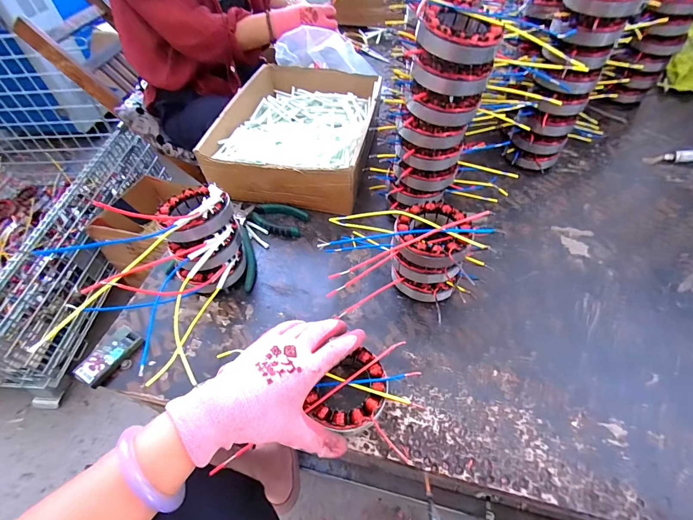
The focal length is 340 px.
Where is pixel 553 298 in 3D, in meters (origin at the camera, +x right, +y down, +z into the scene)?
(0.264, 0.048, 0.433)

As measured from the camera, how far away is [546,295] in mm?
436

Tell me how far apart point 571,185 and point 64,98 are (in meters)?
1.788

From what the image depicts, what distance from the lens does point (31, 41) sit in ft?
2.601

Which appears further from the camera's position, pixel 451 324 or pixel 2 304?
pixel 2 304

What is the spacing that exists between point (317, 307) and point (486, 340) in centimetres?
20.7

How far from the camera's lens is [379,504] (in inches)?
29.53

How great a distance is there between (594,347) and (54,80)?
1.847 metres

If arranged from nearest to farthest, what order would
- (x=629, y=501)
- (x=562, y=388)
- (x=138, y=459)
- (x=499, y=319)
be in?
(x=138, y=459)
(x=629, y=501)
(x=562, y=388)
(x=499, y=319)

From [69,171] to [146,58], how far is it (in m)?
0.701

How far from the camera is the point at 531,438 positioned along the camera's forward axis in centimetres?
33.2

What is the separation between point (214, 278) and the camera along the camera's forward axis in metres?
0.416

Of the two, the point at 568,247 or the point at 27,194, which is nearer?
the point at 568,247

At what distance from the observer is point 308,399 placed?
335 millimetres

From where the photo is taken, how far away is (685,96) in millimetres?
732

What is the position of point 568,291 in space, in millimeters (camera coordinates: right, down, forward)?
(286, 41, 438)

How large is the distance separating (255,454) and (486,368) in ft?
1.239

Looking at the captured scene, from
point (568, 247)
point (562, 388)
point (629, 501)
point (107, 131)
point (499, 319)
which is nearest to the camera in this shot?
point (629, 501)

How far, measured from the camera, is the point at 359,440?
0.335 meters

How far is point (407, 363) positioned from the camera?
38.4 cm

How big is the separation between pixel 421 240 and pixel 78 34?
1.109m

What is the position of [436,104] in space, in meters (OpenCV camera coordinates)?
(0.101, -0.175, 0.385)

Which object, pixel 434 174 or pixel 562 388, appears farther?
pixel 434 174
